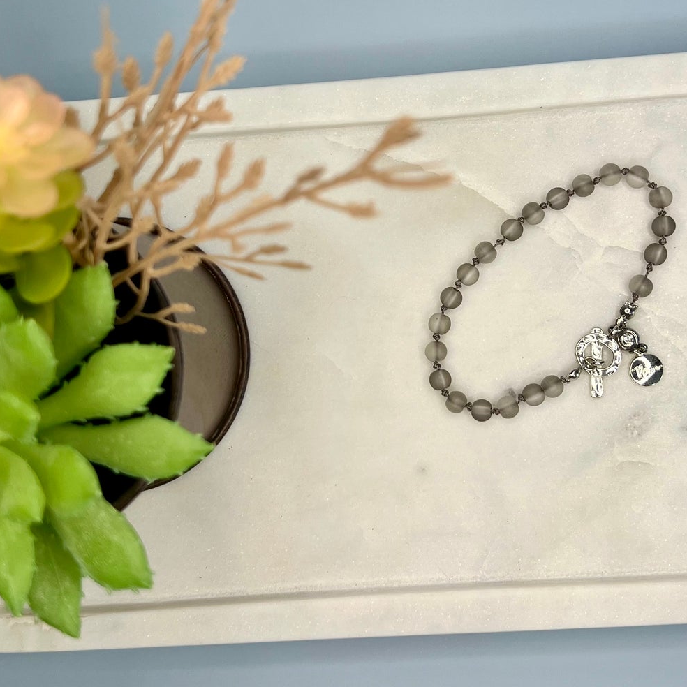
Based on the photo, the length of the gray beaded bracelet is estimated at 8.2 centimeters.
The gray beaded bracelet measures 5.7 centimeters across.
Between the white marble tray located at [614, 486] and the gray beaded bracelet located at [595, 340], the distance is 3.9 centimeters.
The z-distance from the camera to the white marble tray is 33.5 centimeters.
